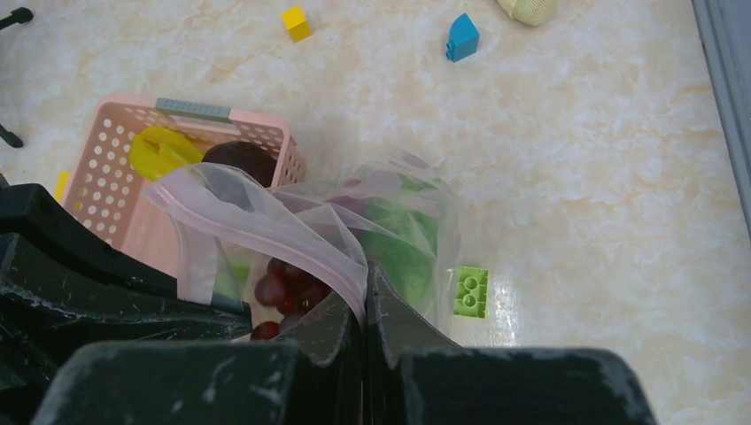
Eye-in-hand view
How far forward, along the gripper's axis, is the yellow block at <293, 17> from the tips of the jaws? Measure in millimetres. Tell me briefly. About 381mm.
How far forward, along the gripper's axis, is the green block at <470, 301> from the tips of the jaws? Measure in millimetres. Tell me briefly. About 93mm.
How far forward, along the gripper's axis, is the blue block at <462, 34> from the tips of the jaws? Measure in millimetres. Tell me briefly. About 327mm.
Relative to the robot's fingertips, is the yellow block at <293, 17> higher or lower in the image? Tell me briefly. The yellow block at <293, 17> is higher in the image.
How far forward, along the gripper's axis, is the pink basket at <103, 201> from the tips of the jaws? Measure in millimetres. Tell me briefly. About 190mm.
